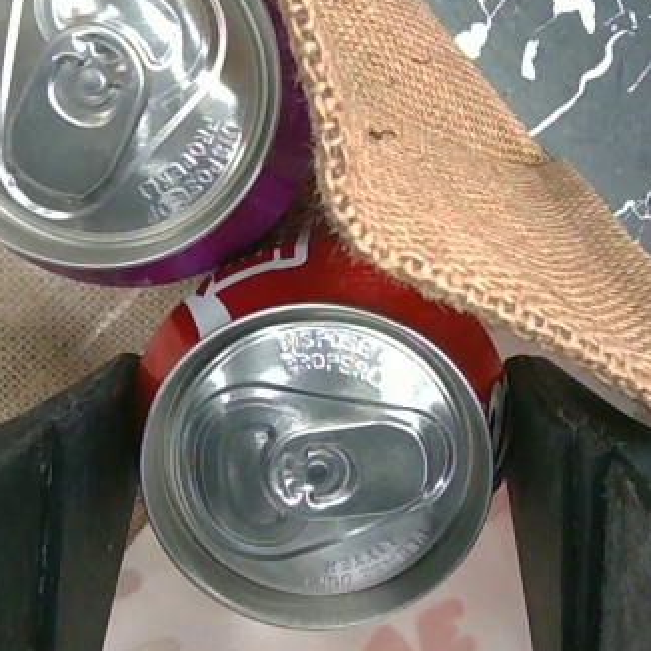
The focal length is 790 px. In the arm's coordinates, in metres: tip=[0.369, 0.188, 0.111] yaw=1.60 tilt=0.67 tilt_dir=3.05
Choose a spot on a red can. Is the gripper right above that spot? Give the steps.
Red can: pixel (316, 464)
Spot straight below the gripper: (330, 369)
Gap right in the image ≈ -0.004 m
Gap up in the image ≈ -0.006 m
Image right, in the arm's axes = (cos(yaw), sin(yaw)) = (cos(1.60), sin(1.60)) = (-0.029, 1.000)
Image up, in the arm's axes = (-sin(yaw), cos(yaw)) = (-1.000, -0.029)
Move = gap right × image right + gap up × image up = -0.004 × (-0.029, 1.000) + (-0.006) × (-1.000, -0.029) = (0.006, -0.004) m
Target = tip + move = (0.369, 0.188) + (0.006, -0.004) = (0.375, 0.184) m
Length of the move = √(0.006² + (-0.004)²) = 0.007 m
Lined up (within 0.02 m)? 0.007 < 0.02, so yes
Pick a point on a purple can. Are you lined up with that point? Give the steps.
Purple can: pixel (88, 74)
Spot straight below the gripper: (330, 369)
Gap right in the image ≈ -0.036 m
Gap up in the image ≈ 0.053 m
Image right, in the arm's axes = (cos(yaw), sin(yaw)) = (cos(1.60), sin(1.60)) = (-0.029, 1.000)
Image up, in the arm's axes = (-sin(yaw), cos(yaw)) = (-1.000, -0.029)
Move = gap right × image right + gap up × image up = -0.036 × (-0.029, 1.000) + 0.053 × (-1.000, -0.029) = (-0.052, -0.038) m
Target = tip + move = (0.369, 0.188) + (-0.052, -0.038) = (0.317, 0.150) m
Length of the move = √((-0.052)² + (-0.038)²) = 0.064 m
Lined up (within 0.02 m)? 0.064 ≥ 0.02, so no
